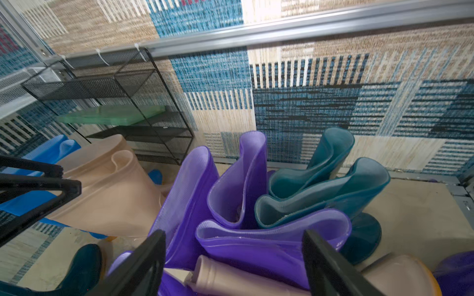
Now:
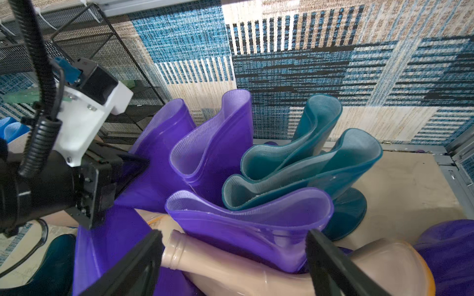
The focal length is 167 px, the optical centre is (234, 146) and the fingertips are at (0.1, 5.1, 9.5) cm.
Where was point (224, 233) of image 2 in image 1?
[252, 255]
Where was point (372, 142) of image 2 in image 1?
[381, 169]
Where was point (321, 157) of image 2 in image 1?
[337, 181]
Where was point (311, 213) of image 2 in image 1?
[331, 231]
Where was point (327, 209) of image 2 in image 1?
[346, 228]
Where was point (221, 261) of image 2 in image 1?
[249, 283]
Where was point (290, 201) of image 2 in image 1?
[313, 220]
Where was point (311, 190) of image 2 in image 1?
[331, 210]
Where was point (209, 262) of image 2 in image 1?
[239, 285]
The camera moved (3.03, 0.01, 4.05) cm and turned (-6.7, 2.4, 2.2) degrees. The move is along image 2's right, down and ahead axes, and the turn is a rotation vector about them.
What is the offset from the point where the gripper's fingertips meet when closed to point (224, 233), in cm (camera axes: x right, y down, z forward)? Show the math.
Same point in image 1: (252, 255)
Lens distortion: small
Corrected for the turn = (252, 255) rotated by (6.7, -2.4, -2.2) degrees = (248, 228)
Shift in x = 248 - 224 = 24 px
Pixels from centre = 248 - 234 = 14 px
Depth = (focal length × move right - pixels from centre × move ahead) / shift = (167 × 3.03 - 14 × 4.05) / 24 = (506.01 - 56.7) / 24 = 449.31 / 24 = 18.7 cm
Right of the camera ≈ -1.1 cm
Down from the camera ≈ 9.1 cm
Offset = (right, down, depth) - fingertips = (-1.1, 9.1, 18.7) - (0.1, 5.1, 9.5) = (-1.2, 4.0, 9.2) cm
Between the fingers? no
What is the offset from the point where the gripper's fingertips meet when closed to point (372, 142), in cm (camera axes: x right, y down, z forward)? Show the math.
Same point in image 1: (381, 169)
Lens distortion: small
Corrected for the turn = (381, 169) rotated by (6.7, -2.4, -2.2) degrees = (368, 144)
Shift in x = 368 - 372 = -4 px, too small to triangulate
Depth ≈ 16.6 cm
Right of the camera = (x - centre x) × depth / focal length = (372 - 234) × 16.6 / 167 = 13.7 cm
Down from the camera = (y - centre y) × depth / focal length = (142 - 146) × 16.6 / 167 = -0.4 cm
Offset = (right, down, depth) - fingertips = (13.7, -0.4, 16.6) - (0.1, 5.1, 9.5) = (13.6, -5.5, 7.1) cm
Between the fingers? no
